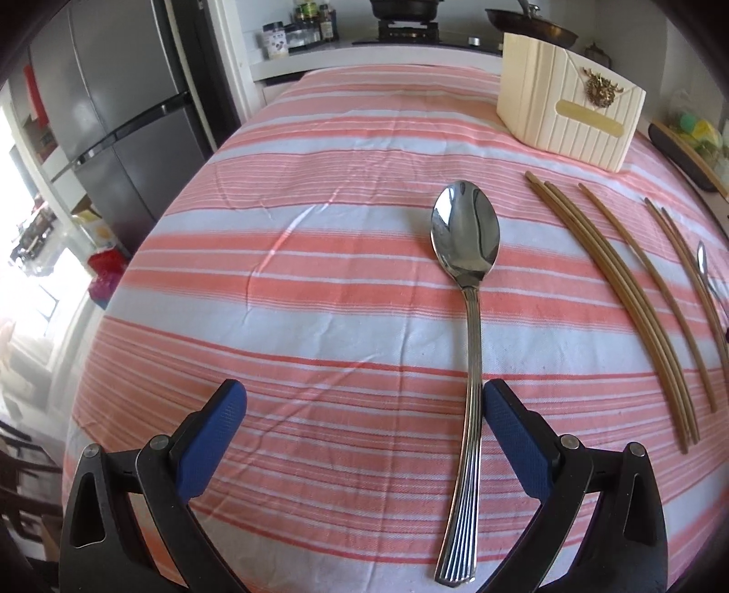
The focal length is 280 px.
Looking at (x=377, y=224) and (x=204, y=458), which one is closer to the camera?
(x=204, y=458)

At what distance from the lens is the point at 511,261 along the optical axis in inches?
5.64

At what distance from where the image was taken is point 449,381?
0.363 ft

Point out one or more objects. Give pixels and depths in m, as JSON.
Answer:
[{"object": "ribbed spoon", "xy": [469, 347], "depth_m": 0.117}, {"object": "cream holder", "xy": [570, 119], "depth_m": 0.181}, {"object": "striped desk", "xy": [319, 228], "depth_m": 0.167}]

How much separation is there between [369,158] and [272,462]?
0.220 m

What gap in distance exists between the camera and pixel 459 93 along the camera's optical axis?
321 mm

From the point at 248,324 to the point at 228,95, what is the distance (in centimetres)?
68.7

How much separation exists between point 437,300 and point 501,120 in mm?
290

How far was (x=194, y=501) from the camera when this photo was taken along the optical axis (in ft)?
0.274

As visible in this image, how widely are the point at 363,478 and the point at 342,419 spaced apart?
0.025m

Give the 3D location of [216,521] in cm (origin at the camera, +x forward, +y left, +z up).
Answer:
(7.9, 6.1, -9.2)

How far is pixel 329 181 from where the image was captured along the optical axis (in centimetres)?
19.5

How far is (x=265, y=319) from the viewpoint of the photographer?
0.440ft

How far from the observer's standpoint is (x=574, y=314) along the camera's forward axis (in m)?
0.121

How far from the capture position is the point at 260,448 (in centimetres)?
9.9

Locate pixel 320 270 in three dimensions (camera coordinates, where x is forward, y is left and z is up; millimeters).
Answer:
(149, 22, 17)

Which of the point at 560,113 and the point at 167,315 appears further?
the point at 560,113
